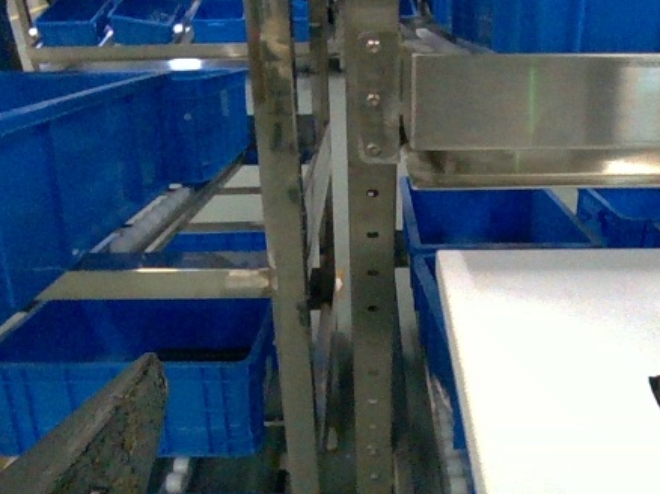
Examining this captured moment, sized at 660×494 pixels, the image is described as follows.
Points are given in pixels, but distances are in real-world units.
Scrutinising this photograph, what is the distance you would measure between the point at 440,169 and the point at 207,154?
1.782ft

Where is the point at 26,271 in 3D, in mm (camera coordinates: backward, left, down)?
(-560, 268, 22)

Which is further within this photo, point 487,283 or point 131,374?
point 487,283

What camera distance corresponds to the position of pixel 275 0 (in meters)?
0.520

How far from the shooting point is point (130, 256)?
68.7cm

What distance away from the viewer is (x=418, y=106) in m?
0.444

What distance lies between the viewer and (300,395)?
751mm

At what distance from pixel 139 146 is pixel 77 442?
78.0 cm

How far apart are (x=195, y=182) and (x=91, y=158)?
0.286 m

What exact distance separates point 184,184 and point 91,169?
0.939 feet

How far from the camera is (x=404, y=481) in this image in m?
0.812

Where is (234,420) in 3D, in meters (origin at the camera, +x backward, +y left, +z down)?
(-0.931, 0.142, 0.261)

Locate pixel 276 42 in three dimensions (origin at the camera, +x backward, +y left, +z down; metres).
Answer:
(-0.537, 0.047, -0.179)

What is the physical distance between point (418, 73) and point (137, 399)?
381mm

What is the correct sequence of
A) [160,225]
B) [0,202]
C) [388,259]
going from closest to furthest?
[0,202] < [388,259] < [160,225]

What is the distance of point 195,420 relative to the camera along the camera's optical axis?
0.935m

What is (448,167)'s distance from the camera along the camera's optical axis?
49.5 centimetres

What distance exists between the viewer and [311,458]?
803 mm

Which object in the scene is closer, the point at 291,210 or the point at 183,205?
the point at 291,210

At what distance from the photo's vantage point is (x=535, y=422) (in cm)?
38.0

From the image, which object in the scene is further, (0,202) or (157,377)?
(0,202)

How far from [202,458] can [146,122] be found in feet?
1.745

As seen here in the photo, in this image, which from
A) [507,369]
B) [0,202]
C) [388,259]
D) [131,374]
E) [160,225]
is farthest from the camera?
[160,225]
